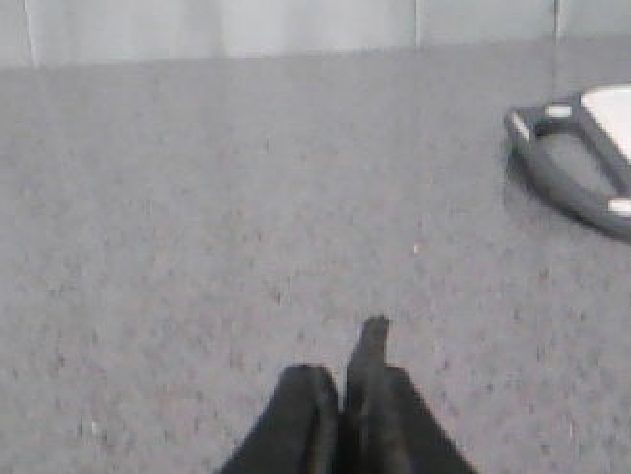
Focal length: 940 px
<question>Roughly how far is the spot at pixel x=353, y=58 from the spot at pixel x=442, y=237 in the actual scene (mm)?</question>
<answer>359 millimetres</answer>
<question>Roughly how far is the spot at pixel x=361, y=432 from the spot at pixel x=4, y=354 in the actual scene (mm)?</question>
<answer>275 millimetres</answer>
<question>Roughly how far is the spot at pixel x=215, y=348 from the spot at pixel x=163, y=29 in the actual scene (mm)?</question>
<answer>481 millimetres</answer>
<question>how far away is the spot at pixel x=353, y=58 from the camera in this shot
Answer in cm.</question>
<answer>75.4 centimetres</answer>
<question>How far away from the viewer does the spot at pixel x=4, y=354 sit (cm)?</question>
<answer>35.7 centimetres</answer>
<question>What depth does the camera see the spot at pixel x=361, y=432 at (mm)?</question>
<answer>110 millimetres</answer>
